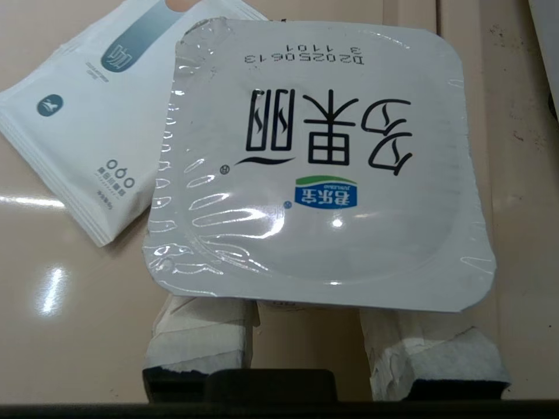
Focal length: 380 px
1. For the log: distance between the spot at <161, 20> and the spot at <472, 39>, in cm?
14.3 cm
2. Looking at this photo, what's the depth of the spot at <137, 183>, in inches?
6.1 in
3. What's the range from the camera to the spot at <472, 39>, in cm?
15.6 cm
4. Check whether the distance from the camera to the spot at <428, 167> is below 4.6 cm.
no
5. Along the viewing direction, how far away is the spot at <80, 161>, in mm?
161 mm
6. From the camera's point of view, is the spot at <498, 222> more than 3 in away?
yes
